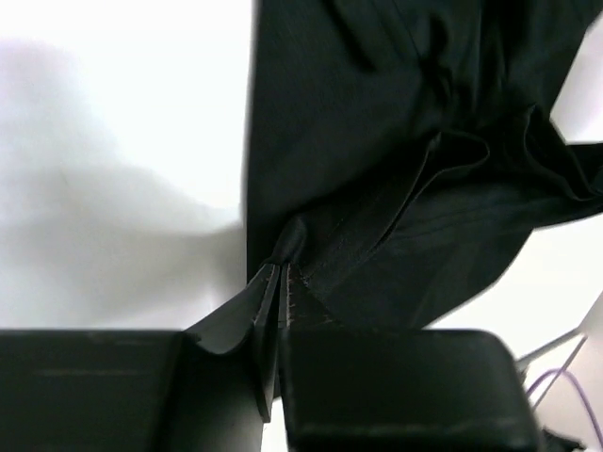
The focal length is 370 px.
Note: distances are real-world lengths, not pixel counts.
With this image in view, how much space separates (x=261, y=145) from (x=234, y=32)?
0.140 ft

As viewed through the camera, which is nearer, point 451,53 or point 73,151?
point 73,151

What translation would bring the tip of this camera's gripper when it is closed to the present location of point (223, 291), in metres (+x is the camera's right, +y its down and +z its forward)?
(-0.030, 0.014, 0.036)

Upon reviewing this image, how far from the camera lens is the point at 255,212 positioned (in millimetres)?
168

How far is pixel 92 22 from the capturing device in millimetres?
108

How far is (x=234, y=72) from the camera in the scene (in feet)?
0.441

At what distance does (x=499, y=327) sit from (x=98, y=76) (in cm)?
46.1

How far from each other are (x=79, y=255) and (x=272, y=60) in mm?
104

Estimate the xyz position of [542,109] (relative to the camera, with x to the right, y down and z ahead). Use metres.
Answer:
(0.155, -0.075, 0.229)

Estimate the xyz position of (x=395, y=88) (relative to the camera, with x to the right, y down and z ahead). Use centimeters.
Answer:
(4.8, -6.7, 17.4)

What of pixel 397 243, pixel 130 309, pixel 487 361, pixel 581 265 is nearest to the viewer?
pixel 487 361

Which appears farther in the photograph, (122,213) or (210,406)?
(122,213)

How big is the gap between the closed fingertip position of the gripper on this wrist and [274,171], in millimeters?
44

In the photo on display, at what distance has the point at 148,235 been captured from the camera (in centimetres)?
15.0

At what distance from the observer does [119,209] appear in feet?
0.455

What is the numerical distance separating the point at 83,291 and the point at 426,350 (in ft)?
0.496

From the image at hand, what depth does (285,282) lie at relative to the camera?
118mm

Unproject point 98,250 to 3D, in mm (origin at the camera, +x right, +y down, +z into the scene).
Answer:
(-76, 8, 143)

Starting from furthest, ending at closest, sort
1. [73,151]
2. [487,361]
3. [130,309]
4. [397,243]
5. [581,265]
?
[581,265]
[397,243]
[130,309]
[73,151]
[487,361]

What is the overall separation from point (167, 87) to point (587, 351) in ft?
2.765

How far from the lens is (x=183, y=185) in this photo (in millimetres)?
147

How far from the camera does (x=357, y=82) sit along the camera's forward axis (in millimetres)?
162

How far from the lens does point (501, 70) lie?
0.201 meters

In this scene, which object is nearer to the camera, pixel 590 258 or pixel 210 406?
pixel 210 406

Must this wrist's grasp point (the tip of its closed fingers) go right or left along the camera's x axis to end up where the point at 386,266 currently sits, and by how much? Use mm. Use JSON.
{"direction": "right", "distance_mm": 62}

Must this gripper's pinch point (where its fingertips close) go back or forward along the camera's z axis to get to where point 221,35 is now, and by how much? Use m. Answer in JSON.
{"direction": "back", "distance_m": 0.023}

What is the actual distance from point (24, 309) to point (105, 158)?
0.068 meters
